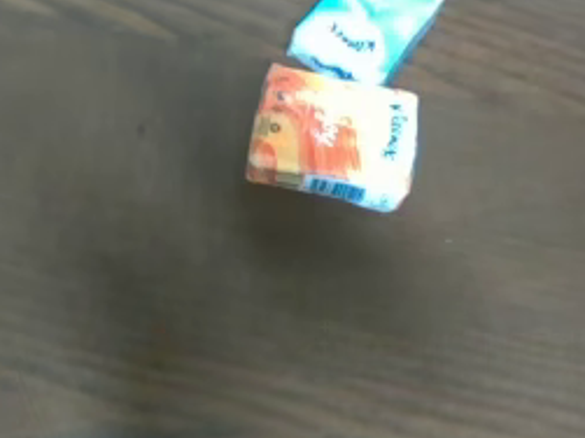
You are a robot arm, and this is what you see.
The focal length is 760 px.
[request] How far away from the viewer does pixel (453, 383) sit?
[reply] 13.3 in.
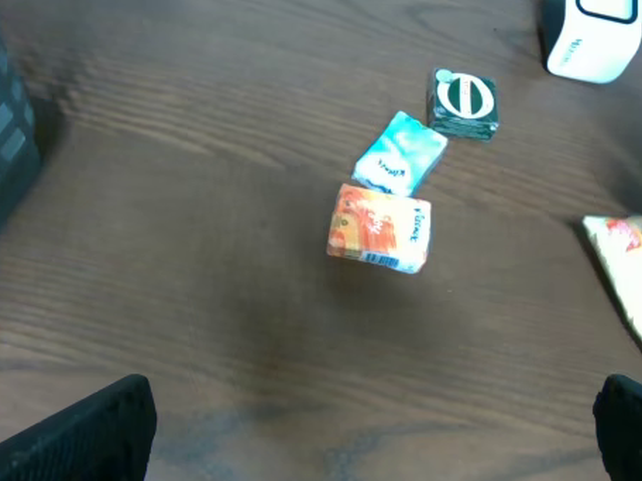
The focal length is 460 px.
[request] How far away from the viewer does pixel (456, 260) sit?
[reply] 14.5 in.
